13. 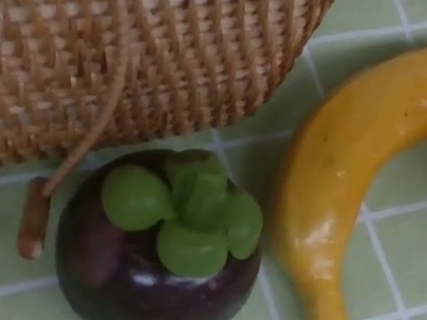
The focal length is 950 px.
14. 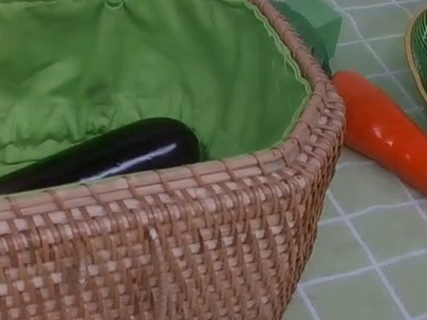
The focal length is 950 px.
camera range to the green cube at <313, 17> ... 64.6 cm
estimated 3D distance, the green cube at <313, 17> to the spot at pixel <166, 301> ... 30.0 cm
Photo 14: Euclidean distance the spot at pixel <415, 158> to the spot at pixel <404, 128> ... 2.1 cm
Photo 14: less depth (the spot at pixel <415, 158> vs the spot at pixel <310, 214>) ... The spot at pixel <310, 214>
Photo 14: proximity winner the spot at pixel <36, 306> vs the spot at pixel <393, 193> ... The spot at pixel <36, 306>
